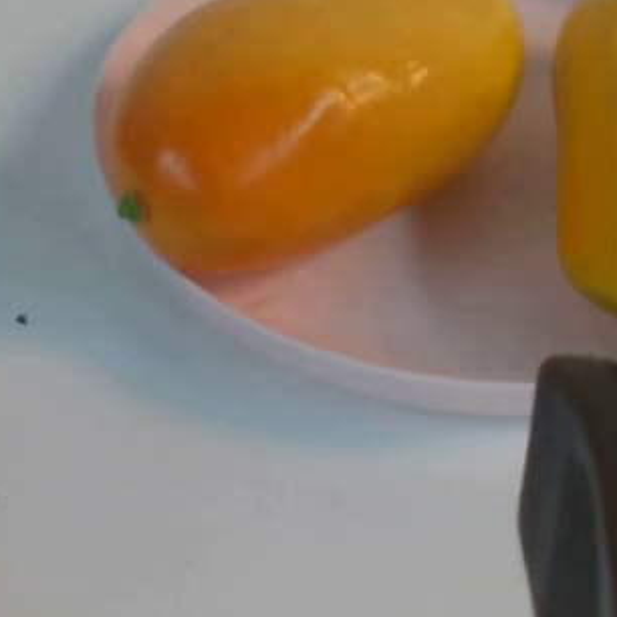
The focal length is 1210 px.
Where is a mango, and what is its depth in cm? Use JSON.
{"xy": [305, 103], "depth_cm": 26.0}
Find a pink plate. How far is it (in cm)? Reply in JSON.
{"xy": [436, 309], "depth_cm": 28.3}
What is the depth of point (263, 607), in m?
0.235
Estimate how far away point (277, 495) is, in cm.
25.2
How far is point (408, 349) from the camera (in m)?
0.275
